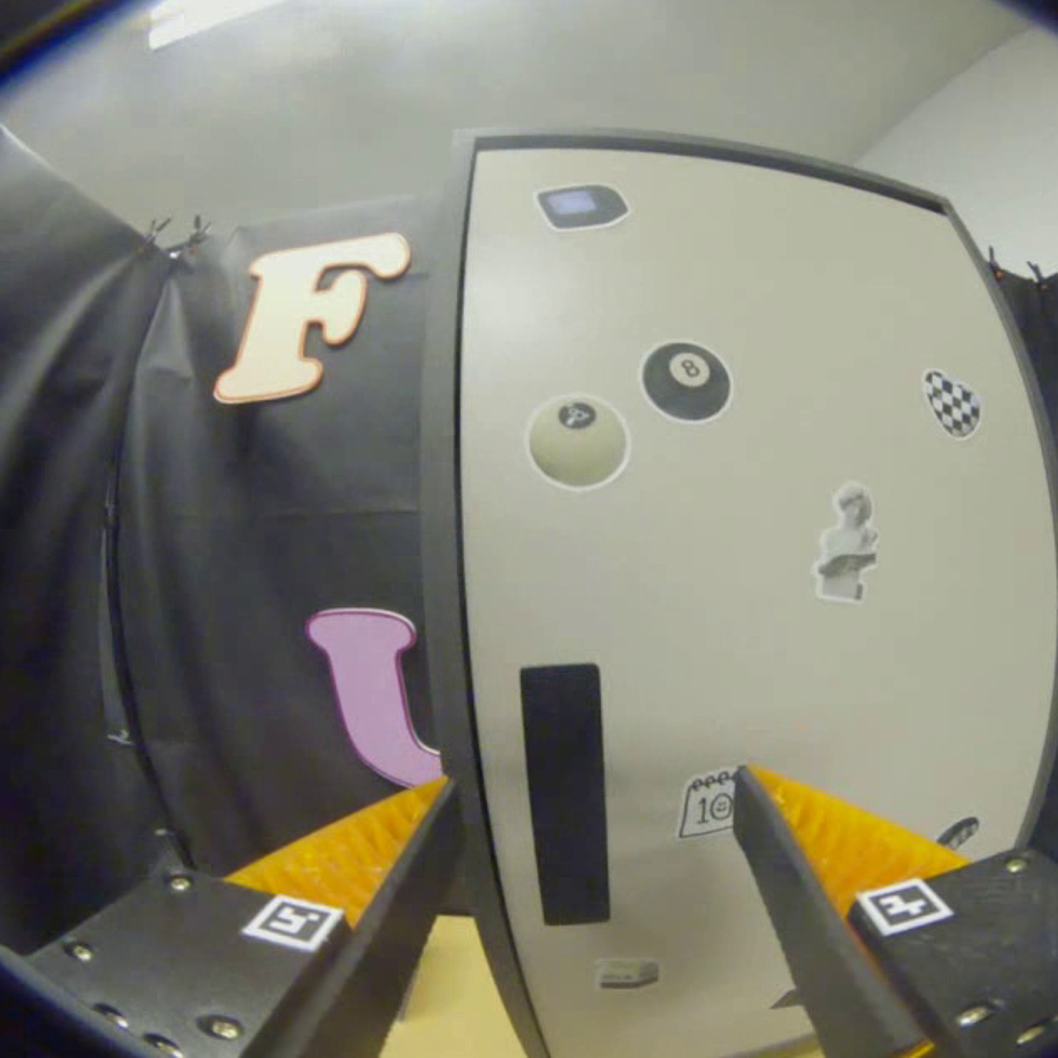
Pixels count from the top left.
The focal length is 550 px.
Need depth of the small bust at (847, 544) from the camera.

approx. 22.6 cm

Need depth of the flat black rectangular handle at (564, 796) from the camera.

approx. 20.0 cm

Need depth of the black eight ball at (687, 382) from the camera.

approx. 22.4 cm

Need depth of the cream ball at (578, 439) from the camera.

approx. 21.5 cm

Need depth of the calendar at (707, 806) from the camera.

approx. 20.9 cm

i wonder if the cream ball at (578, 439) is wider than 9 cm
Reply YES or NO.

NO

